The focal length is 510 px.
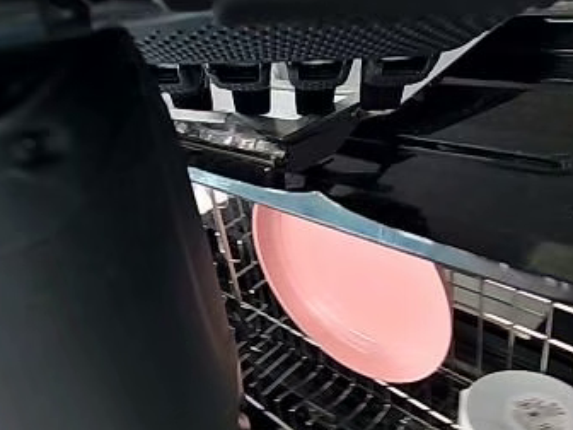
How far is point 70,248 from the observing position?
0.157 feet

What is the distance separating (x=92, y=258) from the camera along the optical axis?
49 mm

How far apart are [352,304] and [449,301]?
10.7 cm

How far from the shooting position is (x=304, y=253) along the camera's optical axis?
0.47m

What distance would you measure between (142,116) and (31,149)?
14 millimetres

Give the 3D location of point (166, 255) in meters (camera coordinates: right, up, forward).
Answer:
(-0.013, -0.004, 0.057)

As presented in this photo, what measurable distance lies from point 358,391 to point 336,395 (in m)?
0.02

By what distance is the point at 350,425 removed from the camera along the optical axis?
44.1 cm

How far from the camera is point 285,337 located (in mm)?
551

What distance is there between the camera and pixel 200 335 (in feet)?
0.20

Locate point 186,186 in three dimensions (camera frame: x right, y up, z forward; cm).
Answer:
(-1.2, 0.3, 6.4)

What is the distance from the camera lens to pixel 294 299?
485 mm

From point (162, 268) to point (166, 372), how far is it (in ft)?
0.04

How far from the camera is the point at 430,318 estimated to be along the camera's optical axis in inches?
15.33

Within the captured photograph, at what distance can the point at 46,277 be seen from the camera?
4.7cm

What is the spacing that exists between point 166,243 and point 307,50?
40 millimetres

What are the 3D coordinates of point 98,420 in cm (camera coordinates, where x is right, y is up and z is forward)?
(-2.0, -2.1, 5.3)

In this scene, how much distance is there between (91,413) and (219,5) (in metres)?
0.04
